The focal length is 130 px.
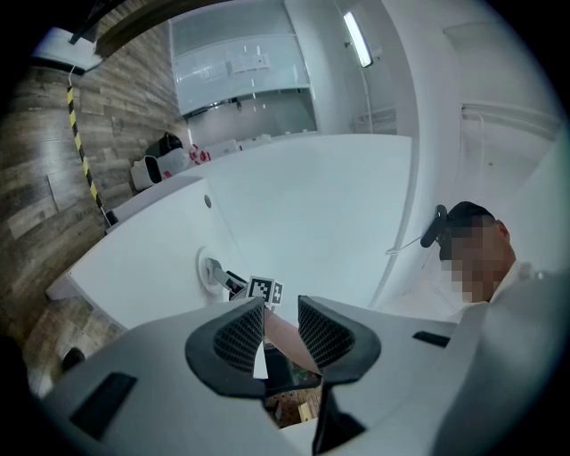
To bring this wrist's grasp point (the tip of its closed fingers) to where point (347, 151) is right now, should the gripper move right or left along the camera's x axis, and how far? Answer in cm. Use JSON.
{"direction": "right", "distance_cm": 34.9}

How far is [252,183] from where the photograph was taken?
2.092 ft

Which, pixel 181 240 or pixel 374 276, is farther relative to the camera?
pixel 374 276

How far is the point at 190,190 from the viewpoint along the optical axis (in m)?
0.404

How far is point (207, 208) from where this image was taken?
1.705 feet

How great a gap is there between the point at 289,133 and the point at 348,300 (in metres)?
3.003

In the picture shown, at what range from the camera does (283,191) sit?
695mm

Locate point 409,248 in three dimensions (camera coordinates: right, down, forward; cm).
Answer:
(143.6, 22.6, 121.7)

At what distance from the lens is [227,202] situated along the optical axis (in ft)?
2.142

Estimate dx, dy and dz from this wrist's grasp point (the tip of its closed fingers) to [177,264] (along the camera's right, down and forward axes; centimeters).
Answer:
(-25.8, 3.2, 15.1)

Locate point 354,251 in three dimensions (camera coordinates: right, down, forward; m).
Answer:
(0.596, 0.196, 1.058)

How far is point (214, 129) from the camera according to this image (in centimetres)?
210.6

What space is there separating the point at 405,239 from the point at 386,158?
901 millimetres

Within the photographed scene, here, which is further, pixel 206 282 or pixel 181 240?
pixel 206 282

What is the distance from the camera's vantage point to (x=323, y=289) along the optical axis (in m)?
1.210

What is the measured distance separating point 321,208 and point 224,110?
284.5cm

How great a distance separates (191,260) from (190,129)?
122.99 inches

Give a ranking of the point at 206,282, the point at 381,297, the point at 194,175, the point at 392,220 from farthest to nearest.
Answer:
the point at 381,297 > the point at 392,220 > the point at 194,175 > the point at 206,282

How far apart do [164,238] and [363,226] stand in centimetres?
112.7

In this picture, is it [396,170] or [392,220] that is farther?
[392,220]

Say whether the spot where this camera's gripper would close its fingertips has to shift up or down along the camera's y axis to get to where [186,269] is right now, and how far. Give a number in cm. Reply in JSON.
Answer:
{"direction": "down", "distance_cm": 5.0}

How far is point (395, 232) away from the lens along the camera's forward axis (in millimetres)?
1099

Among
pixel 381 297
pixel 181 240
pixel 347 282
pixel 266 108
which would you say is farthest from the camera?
pixel 266 108

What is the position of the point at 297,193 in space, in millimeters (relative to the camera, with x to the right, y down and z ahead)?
(67, -190, 715)

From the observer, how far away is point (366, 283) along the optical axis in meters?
1.412

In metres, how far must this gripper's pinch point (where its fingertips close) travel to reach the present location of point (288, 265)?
0.868

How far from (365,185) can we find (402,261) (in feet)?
4.074
